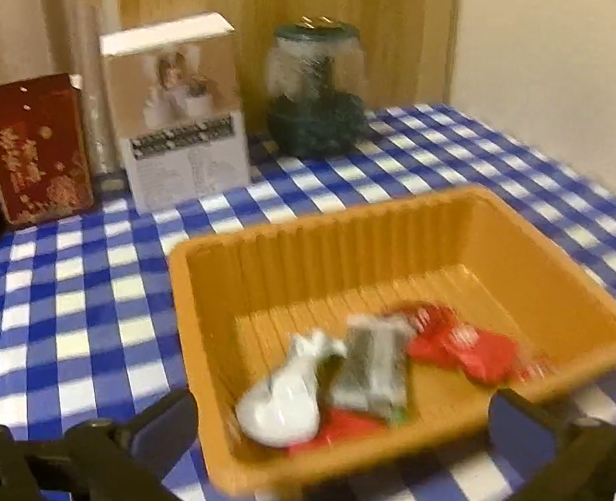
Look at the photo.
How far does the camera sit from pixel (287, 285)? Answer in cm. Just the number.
39.1
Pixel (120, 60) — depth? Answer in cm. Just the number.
43.5
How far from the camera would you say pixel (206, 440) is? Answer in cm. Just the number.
22.3
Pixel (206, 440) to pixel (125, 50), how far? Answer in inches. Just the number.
14.9
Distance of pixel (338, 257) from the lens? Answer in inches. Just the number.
15.6
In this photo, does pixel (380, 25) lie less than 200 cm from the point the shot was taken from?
yes
